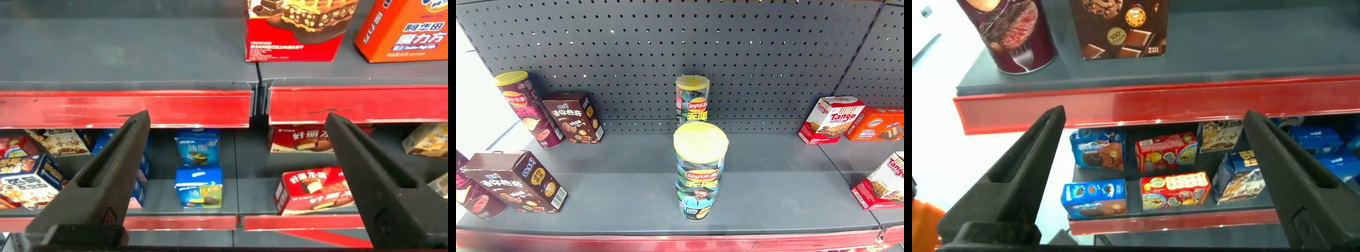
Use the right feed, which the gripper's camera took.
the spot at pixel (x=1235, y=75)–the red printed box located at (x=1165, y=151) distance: 354 mm
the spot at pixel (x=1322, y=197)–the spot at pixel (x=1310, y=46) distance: 253 mm
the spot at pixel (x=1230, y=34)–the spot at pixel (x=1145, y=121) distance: 155 mm
